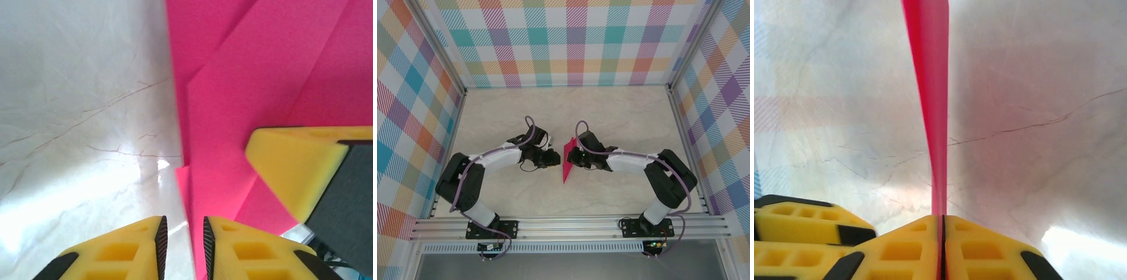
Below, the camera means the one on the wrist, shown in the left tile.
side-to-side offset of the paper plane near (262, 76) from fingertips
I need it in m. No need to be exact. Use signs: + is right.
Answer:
+0.04
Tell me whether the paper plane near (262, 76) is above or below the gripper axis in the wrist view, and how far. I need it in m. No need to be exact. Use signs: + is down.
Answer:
-0.05
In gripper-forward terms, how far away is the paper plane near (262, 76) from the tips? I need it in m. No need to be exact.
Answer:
0.05
